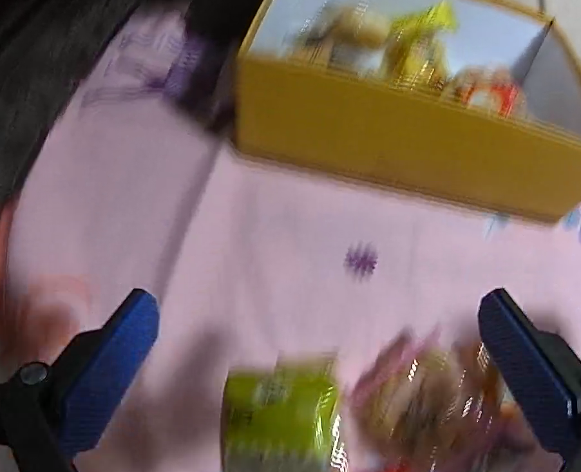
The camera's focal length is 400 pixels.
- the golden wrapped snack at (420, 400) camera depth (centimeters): 23.5
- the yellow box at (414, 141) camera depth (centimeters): 27.9
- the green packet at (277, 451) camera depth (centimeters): 21.3
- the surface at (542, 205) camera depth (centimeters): 31.7
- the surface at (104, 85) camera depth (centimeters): 37.1
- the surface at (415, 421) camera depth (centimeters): 23.1
